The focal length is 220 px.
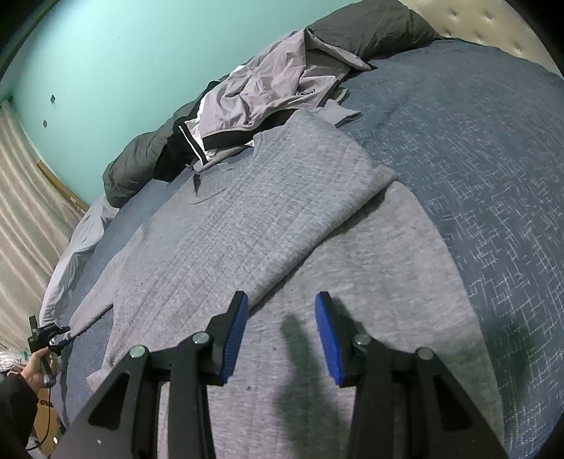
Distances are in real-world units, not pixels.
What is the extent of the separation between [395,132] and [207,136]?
0.400m

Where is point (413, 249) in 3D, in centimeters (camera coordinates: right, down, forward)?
(8.5, 0.5, 12.1)

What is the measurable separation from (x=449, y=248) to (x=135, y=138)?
133.1 cm

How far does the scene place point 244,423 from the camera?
10.0 cm

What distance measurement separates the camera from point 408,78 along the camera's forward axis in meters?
0.316

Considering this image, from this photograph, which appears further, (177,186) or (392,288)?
(177,186)

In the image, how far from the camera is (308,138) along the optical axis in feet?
0.755

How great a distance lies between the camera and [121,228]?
672 mm

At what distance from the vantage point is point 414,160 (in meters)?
0.177

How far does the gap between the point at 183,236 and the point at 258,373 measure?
8.88 inches

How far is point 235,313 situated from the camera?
0.094 meters

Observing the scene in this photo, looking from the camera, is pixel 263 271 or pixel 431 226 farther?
pixel 263 271

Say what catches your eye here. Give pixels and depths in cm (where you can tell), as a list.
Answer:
- teal wall [123, 53]
- striped beige curtain [25, 194]
- pale grey jacket [267, 84]: 43.1 cm

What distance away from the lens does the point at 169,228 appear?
1.039 ft

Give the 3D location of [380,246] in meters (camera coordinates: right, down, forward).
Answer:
(0.067, 0.004, 0.136)

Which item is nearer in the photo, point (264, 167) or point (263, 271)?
point (263, 271)

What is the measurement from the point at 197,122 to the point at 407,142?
0.498 meters

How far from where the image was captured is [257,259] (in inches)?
6.77
